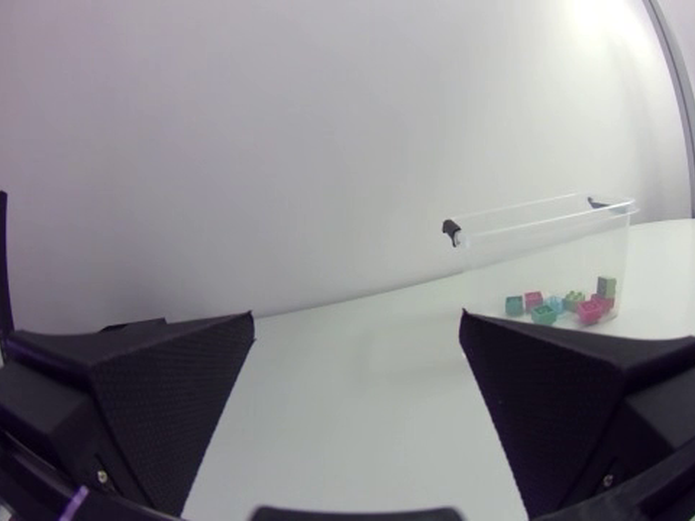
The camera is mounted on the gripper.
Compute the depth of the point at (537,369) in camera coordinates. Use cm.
~6.3 cm
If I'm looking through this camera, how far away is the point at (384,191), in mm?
~768 mm
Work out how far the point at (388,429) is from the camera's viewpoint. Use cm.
~33.3 cm
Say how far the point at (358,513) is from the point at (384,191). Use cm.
~67.1 cm
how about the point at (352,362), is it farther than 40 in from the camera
no
